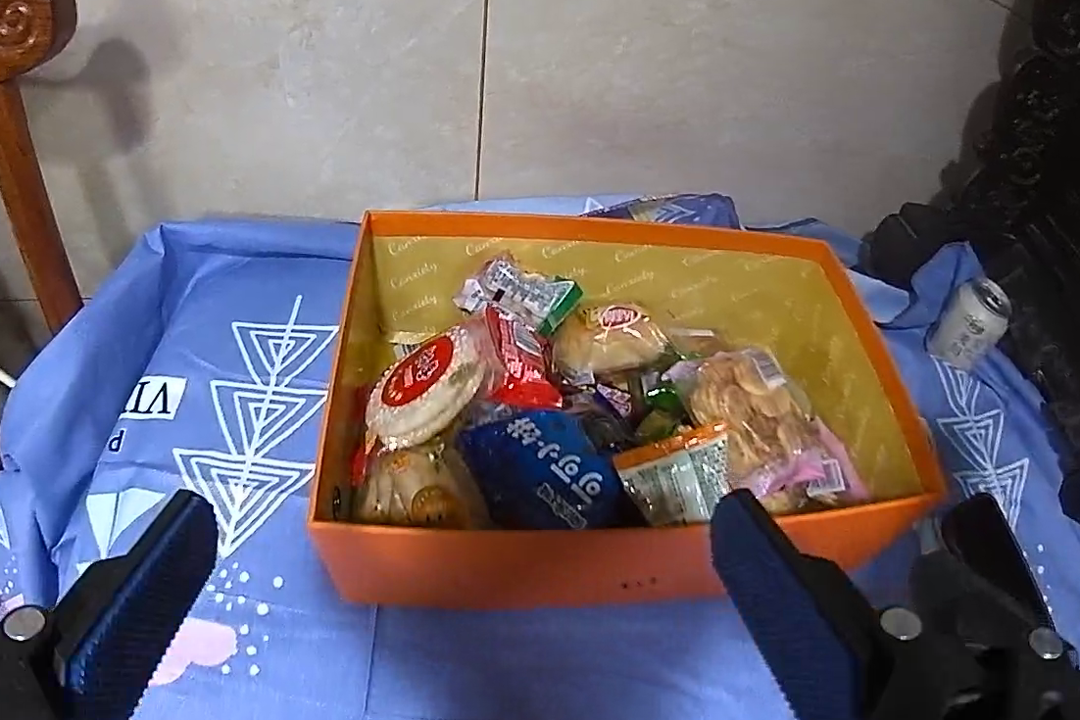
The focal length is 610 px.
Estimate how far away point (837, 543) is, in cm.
26.9
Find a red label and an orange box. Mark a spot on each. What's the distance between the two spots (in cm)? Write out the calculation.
Red label: pixel (424, 366), depth ≈ 32.9 cm
Orange box: pixel (784, 296), depth ≈ 42.5 cm
Gap across the image ≈ 27.6 cm
Depth gap = 42.5 - 32.9 = 9.6 cm
Total distance = √(gap across the image² + depth gap²) = √(27.6² + 9.6²) = 29.2 cm
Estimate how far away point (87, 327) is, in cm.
38.2
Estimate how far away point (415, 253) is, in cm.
40.3
